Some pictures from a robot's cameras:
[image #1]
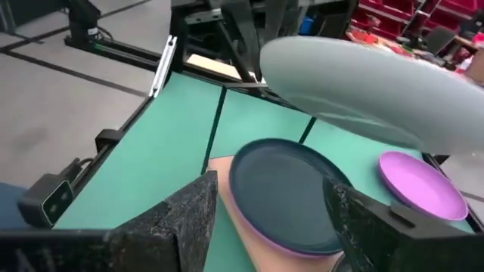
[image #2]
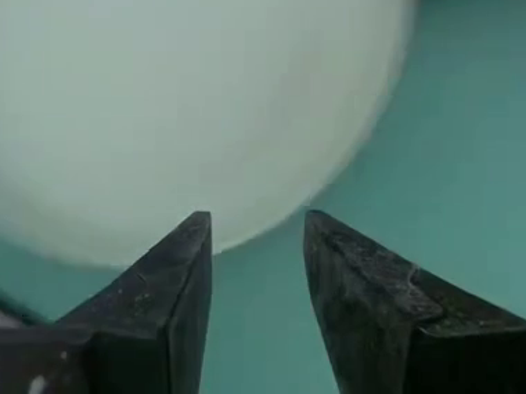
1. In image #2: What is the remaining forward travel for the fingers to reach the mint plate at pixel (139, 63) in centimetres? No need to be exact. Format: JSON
{"answer_cm": 7}
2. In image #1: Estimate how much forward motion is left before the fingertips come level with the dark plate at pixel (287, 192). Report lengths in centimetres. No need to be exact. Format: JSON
{"answer_cm": 20}
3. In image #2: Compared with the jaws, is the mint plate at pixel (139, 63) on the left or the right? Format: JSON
{"answer": "left"}
